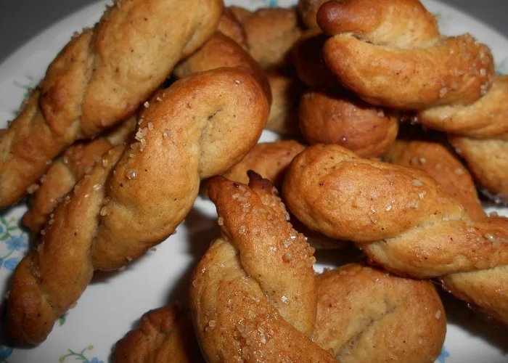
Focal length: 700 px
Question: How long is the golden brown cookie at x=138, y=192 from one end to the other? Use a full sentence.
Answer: Measured end to end, the golden brown cookie at x=138, y=192 is approximately 3.3 inches.

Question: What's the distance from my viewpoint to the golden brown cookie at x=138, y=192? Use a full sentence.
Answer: The distance from the camera to the golden brown cookie at x=138, y=192 comes out to 6.3 inches.

